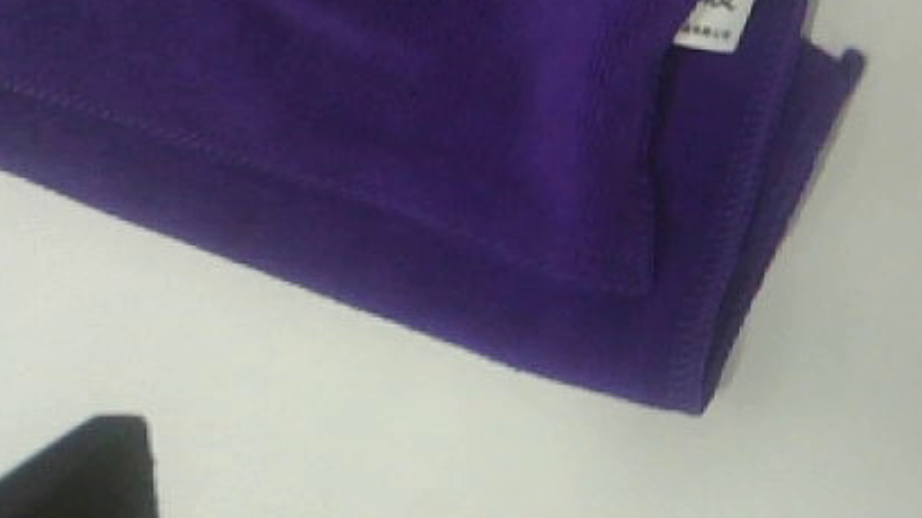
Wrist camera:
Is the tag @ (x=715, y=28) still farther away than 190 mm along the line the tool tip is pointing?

No.

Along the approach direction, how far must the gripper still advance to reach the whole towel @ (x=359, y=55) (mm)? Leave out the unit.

131

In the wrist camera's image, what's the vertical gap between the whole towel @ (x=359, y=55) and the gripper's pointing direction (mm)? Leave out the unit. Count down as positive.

-16

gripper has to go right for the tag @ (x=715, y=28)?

Yes.

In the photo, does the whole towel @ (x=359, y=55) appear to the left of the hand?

Yes.

